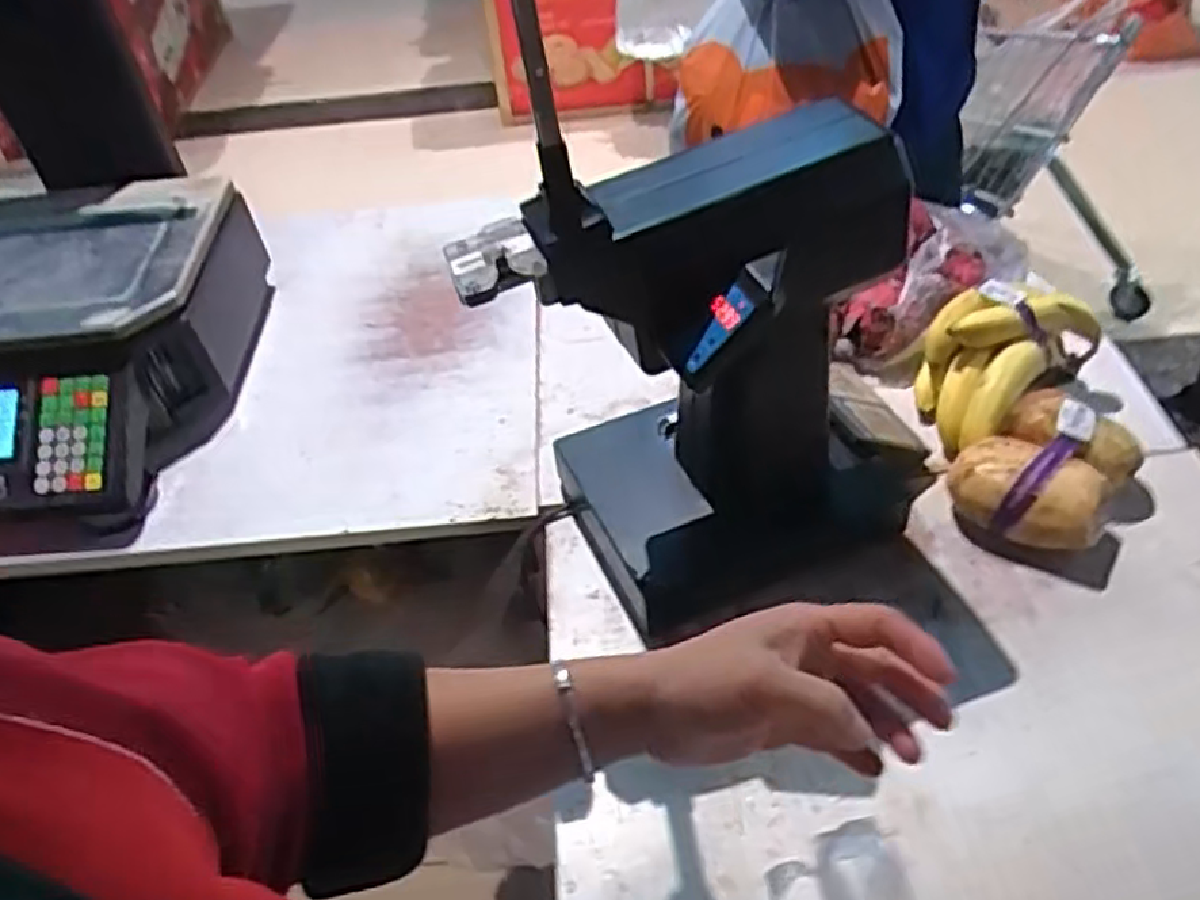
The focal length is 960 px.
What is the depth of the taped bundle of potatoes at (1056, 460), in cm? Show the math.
Endpoints: (959, 451), (1103, 532)
Real size ≈ 14.7 cm
Size in pixels = √((1103 − 959)² + (532 − 451)²) = 165 px
Distance from the camera = focal length × real size / size in pixels = 960 × 14.7 / 165 = 85.5 cm
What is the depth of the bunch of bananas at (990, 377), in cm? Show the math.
Endpoints: (921, 421), (1084, 303)
Real size ≈ 19.7 cm
Size in pixels = √((1084 − 921)² + (421 − 303)²) = 201 px
Distance from the camera = focal length × real size / size in pixels = 960 × 19.7 / 201 = 94.1 cm
